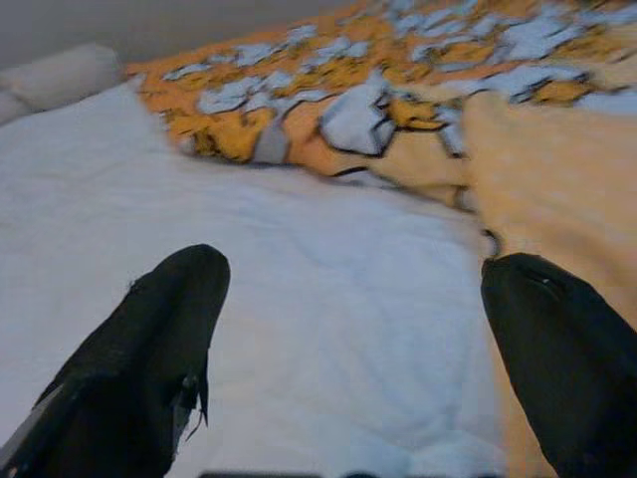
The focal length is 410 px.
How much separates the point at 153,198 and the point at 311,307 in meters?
0.314

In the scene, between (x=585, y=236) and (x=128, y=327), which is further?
(x=585, y=236)

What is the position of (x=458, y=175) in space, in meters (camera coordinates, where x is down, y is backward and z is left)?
(-0.062, -0.390, -0.127)

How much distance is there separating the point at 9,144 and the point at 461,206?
93.3 centimetres

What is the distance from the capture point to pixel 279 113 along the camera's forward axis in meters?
0.537

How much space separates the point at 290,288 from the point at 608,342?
0.314 metres

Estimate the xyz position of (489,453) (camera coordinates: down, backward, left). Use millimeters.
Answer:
(144, -275, -111)

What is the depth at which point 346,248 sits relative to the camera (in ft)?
1.295

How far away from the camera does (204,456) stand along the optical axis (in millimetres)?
269

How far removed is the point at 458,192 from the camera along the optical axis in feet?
1.285

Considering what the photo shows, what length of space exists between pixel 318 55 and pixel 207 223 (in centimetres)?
59.4

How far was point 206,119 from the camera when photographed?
2.322 feet

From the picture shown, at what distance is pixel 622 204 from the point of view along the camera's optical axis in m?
0.314

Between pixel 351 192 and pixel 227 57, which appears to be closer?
pixel 351 192

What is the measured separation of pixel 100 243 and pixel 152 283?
46.6 cm

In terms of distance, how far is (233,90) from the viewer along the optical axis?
81.1 centimetres

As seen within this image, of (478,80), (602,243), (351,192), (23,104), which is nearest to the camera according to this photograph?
(602,243)

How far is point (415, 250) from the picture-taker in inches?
14.72

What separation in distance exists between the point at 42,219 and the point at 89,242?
13.1 cm

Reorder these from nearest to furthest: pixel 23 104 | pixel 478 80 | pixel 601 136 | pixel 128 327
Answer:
pixel 128 327 < pixel 601 136 < pixel 478 80 < pixel 23 104

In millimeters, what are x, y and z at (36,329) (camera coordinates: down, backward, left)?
(84, -385, 276)

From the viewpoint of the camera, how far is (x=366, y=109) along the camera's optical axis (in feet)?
1.512
